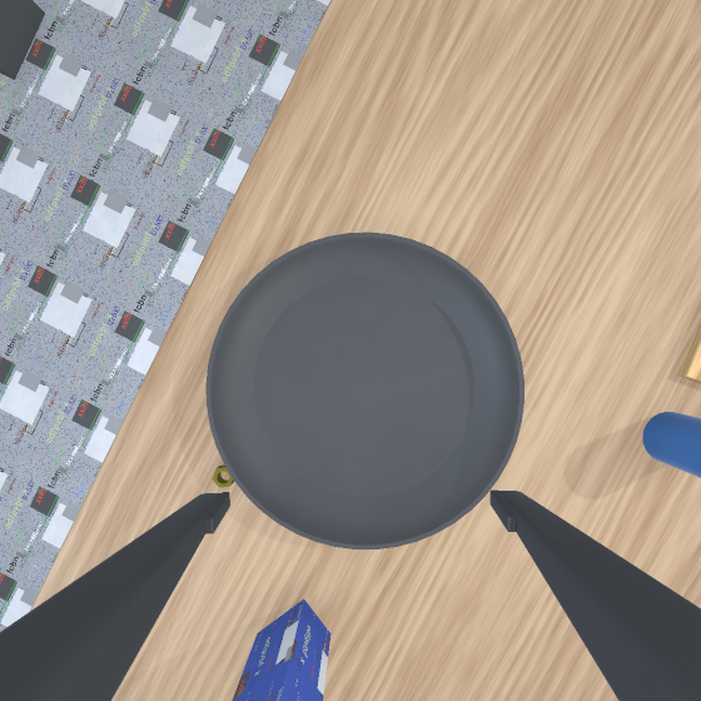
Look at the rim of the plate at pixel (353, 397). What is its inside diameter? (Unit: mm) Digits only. 230
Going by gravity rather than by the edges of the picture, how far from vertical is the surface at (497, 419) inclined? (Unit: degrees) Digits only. 44
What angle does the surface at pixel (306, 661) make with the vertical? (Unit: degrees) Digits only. 0
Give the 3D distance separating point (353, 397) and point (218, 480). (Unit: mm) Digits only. 130
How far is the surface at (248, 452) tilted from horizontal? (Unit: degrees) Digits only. 42
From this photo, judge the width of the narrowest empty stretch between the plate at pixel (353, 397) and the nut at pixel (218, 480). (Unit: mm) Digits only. 16
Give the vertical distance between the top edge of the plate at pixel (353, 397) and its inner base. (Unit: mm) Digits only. 29
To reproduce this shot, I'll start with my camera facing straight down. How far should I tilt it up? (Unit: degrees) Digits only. 3
